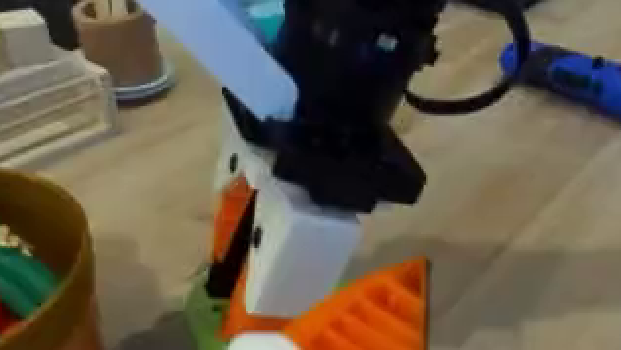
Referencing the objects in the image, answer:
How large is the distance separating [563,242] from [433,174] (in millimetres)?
115

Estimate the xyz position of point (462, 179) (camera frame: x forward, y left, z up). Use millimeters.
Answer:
(526, -114, -3)

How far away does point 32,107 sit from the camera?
1.751ft

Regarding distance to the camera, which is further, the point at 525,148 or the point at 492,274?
the point at 525,148

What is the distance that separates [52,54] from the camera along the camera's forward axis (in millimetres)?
555

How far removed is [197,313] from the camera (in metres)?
0.379

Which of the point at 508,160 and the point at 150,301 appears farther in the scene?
the point at 508,160

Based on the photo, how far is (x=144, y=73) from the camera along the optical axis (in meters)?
0.614

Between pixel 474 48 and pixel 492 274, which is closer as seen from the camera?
pixel 492 274

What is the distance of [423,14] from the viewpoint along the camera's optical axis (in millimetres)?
275

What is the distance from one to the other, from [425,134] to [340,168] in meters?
0.322

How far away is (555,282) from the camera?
42.7cm

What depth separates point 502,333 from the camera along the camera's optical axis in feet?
1.279

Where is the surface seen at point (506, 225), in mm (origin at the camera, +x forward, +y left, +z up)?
(478, -134, -34)

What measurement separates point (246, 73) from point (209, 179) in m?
0.263

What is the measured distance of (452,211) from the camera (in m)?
0.491

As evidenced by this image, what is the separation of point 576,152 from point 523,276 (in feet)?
0.570

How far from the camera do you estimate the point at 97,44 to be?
0.587 m

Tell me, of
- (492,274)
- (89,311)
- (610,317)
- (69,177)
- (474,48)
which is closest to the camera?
(89,311)

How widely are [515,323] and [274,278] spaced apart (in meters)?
0.175

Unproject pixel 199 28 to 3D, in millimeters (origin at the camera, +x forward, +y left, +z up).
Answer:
(255, 36, 48)

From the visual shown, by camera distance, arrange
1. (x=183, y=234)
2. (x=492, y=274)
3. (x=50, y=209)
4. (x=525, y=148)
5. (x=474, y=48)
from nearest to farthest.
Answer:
(x=50, y=209)
(x=492, y=274)
(x=183, y=234)
(x=525, y=148)
(x=474, y=48)

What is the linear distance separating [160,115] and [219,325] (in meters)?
0.274
